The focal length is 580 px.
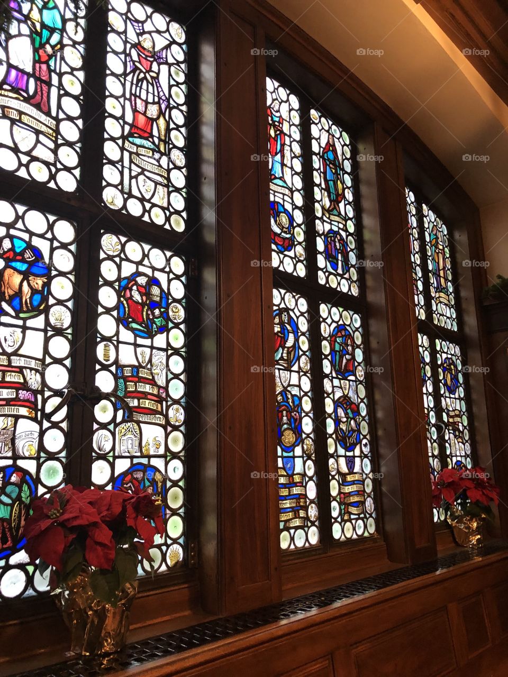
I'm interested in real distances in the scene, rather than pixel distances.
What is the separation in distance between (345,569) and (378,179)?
2.68 meters

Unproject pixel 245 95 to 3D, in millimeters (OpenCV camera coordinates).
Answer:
(-45, -1323, 3141)

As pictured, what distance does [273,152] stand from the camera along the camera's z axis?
356 centimetres

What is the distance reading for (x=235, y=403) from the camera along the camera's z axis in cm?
265

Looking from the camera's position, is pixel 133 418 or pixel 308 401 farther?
pixel 308 401

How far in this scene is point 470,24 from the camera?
4.07 meters

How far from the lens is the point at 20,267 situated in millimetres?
2158

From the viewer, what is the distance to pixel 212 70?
3.01 meters

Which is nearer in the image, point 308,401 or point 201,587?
point 201,587

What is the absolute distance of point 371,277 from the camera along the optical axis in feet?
13.4

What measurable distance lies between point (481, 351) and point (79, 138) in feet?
13.7

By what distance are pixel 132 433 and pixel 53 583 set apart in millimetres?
727

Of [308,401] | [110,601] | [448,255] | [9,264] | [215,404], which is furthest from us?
[448,255]

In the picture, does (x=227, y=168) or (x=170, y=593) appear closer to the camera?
(x=170, y=593)

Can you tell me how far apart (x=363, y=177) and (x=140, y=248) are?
90.0 inches

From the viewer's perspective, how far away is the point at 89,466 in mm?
2188

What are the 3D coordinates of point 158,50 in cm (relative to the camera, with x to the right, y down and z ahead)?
(-49, -148, 296)

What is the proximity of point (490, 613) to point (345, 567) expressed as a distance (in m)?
0.97

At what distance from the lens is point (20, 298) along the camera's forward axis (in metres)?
2.13

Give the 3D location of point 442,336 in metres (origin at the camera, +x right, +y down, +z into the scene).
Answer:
(1.66, -0.02, 5.09)

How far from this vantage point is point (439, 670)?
291cm

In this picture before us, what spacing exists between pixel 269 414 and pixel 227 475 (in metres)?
0.41

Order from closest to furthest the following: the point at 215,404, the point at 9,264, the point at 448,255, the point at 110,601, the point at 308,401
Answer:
1. the point at 110,601
2. the point at 9,264
3. the point at 215,404
4. the point at 308,401
5. the point at 448,255
